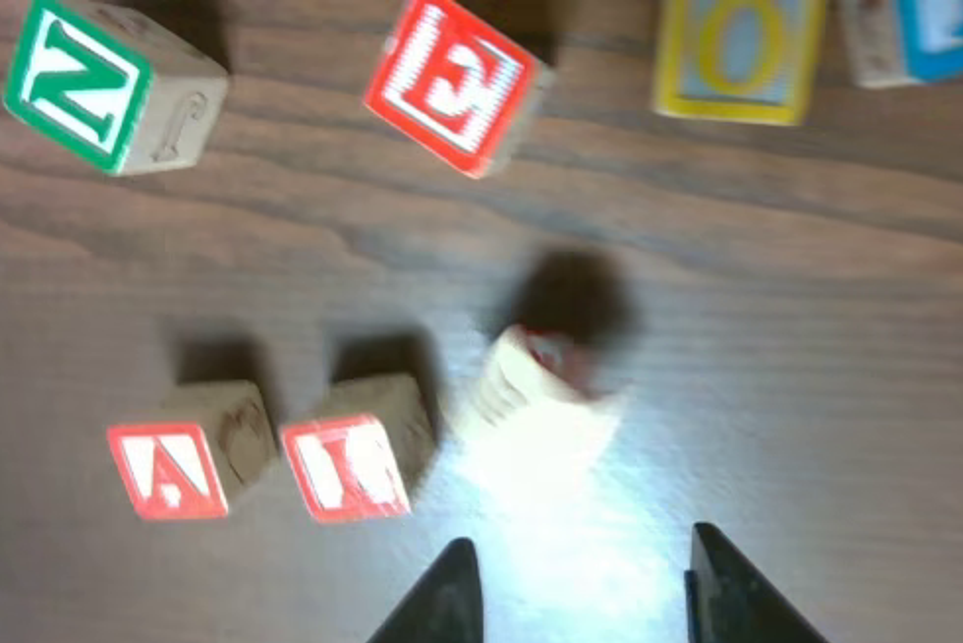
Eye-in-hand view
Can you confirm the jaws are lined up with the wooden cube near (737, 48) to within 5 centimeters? nope
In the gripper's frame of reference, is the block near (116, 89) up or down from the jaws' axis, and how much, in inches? For the arm to point straight at the block near (116, 89), its up/down shift in the gripper's own frame is 2.6 inches up.
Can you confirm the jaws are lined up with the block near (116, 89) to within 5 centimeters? nope
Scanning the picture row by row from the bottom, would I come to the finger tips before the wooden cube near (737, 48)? Yep.
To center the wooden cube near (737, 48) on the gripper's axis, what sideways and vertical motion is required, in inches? Move the gripper 1.4 inches right and 2.9 inches up.
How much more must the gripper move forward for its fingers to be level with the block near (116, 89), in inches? I'd say 3.3 inches.
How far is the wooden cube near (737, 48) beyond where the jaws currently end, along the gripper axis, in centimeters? That'd be 7.2 centimeters.
